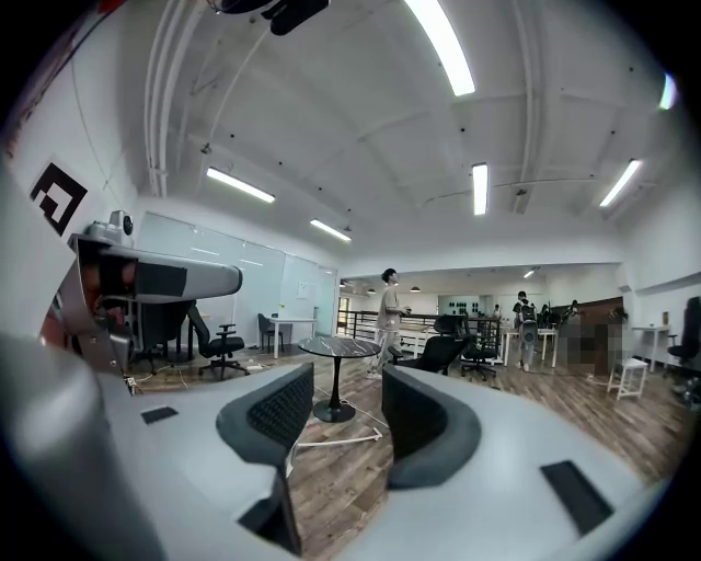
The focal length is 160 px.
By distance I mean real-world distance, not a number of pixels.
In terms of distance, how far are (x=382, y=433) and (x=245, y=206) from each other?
453.9 cm

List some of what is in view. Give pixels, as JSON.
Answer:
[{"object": "handle", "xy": [341, 439]}]

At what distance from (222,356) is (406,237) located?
15.468 feet

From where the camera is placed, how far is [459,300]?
455.2 centimetres

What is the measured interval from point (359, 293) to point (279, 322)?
341.5cm

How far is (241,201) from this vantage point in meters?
3.095

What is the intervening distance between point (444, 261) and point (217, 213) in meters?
5.213

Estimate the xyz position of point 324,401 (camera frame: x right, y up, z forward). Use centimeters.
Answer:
(-26.6, -124.6, 151.7)

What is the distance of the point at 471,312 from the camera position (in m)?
4.278

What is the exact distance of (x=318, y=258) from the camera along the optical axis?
483.7cm

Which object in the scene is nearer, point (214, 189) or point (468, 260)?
point (214, 189)

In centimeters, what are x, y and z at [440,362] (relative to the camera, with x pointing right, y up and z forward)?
(82.1, -70.7, 129.7)

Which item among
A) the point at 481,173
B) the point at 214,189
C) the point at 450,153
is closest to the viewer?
the point at 481,173

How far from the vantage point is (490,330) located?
3.065m

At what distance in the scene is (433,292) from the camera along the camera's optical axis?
5.058 metres

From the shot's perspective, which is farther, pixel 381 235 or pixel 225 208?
pixel 381 235

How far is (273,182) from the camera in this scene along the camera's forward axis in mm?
2917

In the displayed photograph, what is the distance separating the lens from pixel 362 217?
4.470 metres
